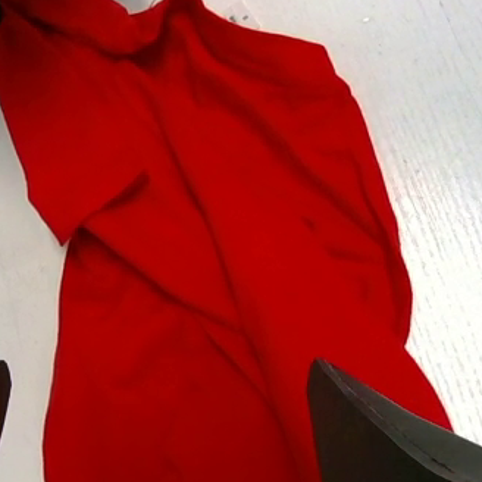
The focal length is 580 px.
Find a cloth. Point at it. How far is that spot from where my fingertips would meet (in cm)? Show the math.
Where the fingertips would meet: at (156, 377), depth ≈ 14.9 cm
Cloth: at (196, 150), depth ≈ 32.1 cm
Forward = object depth - fingertip depth = 32.1 - 14.9 = 17.2 cm
Right of the fingertips ≈ 1.5 cm
Down from the fingertips ≈ -10.7 cm
Total distance = sqrt(forward^2 + right^2 + down^2) = sqrt(17.2^2 + 1.5^2 + (-10.7)^2) = 20.3 cm
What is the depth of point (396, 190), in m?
0.309
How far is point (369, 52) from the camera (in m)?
0.327
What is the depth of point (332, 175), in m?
0.311
